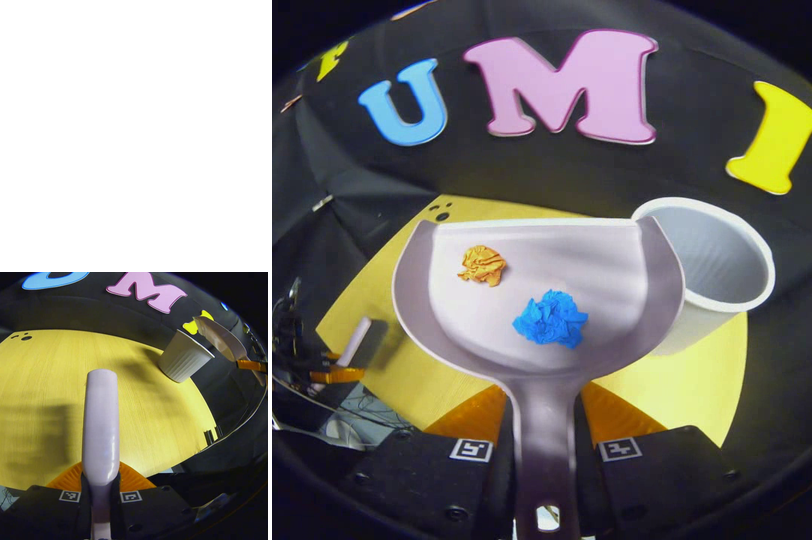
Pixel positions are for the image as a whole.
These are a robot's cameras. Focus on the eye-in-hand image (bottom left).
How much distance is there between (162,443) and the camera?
0.318 m

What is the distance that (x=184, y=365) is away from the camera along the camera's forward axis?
465mm

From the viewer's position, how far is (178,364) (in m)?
0.478

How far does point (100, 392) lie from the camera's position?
0.114 metres

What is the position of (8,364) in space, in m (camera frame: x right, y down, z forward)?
(-0.374, -0.161, 0.191)

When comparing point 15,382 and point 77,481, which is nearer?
point 77,481

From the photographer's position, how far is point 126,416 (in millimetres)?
306

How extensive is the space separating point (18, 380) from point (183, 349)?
593 mm

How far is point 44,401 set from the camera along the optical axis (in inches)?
8.35

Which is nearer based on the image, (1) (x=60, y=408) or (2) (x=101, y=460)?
(2) (x=101, y=460)

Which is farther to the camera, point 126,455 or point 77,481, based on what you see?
point 126,455

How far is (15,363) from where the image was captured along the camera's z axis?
208 mm

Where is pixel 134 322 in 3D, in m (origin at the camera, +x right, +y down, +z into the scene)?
(0.050, -0.510, 0.503)

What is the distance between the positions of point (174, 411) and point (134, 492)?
1.285ft

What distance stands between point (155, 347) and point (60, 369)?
2.231 feet

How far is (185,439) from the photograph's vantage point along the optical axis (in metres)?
0.378

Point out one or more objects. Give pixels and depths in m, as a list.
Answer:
- broom (101, 420): 0.102 m

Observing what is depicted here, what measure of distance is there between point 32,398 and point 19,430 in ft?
0.311
